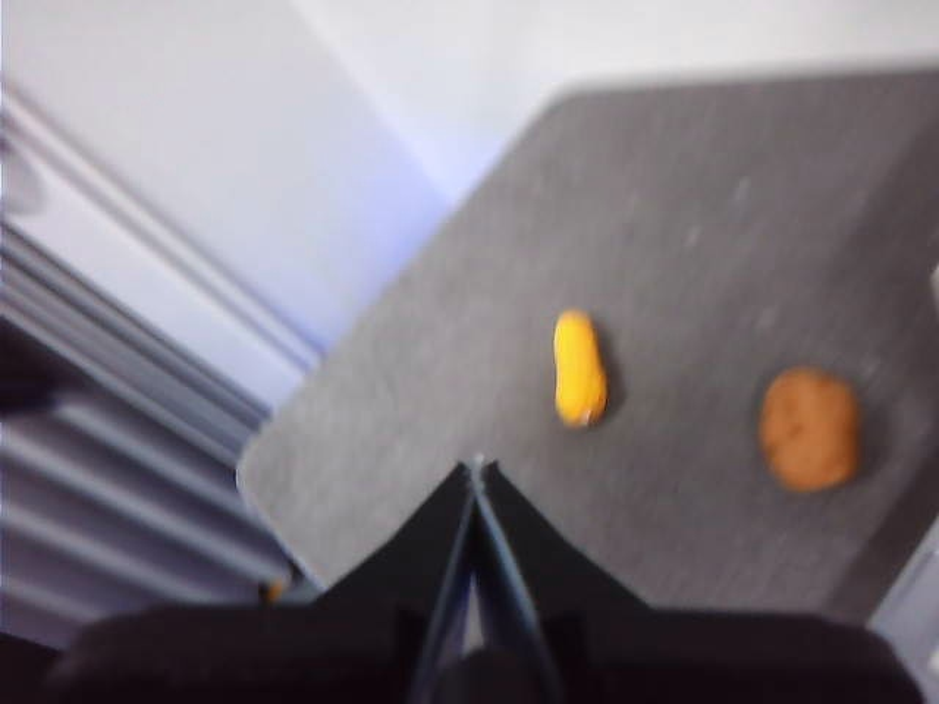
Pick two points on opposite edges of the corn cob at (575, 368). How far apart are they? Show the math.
Physical size: about 4.5 cm
Opposite edges: (555, 369), (604, 368)
Size in pixels = sqrt((604 - 555)^2 + (369 - 368)^2) = 49 px
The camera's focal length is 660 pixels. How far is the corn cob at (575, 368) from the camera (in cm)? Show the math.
Distance from the camera = focal length * physical size / size in pixels = 660 * 4.5 / 49 = 60.6 cm
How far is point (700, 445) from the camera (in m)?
0.532
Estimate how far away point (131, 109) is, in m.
1.203
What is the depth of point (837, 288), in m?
0.549
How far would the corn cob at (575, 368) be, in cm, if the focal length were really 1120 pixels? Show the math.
Distance from the camera = focal length * physical size / size in pixels = 1120 * 4.5 / 49 = 102.9 cm
